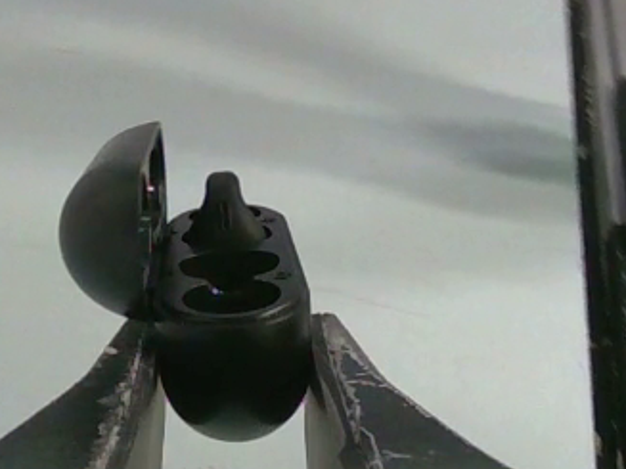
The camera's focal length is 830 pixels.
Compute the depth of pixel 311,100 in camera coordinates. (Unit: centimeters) The camera is 61.9 centimeters from pixel 311,100.
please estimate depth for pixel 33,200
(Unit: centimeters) 51.2 centimeters.
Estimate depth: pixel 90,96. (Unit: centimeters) Roughly 59.3 centimeters from the viewpoint.
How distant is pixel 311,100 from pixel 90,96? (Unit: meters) Just about 0.163 meters.
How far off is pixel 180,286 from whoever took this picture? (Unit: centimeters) It's roughly 12.6 centimeters from the lens.
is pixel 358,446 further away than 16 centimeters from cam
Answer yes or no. no
